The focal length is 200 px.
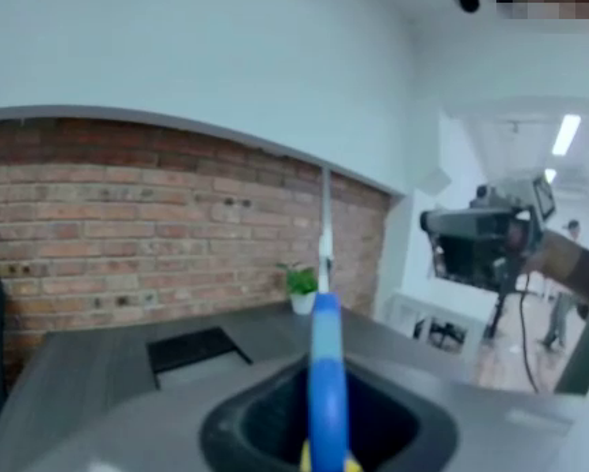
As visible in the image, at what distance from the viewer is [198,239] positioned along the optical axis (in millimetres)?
704

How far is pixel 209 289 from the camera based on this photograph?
29.00 inches

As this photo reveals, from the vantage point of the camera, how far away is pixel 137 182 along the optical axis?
57.2cm

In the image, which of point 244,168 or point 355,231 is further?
point 355,231

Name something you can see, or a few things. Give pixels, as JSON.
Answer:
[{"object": "blue handle", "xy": [329, 411]}]

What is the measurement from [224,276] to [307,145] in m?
0.591

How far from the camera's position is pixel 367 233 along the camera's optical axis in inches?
49.48

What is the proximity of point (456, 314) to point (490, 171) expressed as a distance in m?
5.171

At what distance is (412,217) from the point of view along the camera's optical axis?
1.229m

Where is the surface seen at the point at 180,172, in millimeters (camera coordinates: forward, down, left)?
(647, -215, 381)

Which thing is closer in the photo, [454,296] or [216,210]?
[216,210]

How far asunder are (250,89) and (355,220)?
850mm

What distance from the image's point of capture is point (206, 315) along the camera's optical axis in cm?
71.8

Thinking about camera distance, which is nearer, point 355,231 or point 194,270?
point 194,270

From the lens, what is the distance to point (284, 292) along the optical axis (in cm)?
93.4

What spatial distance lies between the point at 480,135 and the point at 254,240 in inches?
160.90

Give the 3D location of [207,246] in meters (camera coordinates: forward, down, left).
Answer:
(0.724, 0.034, 0.313)

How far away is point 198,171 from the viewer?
2.227ft
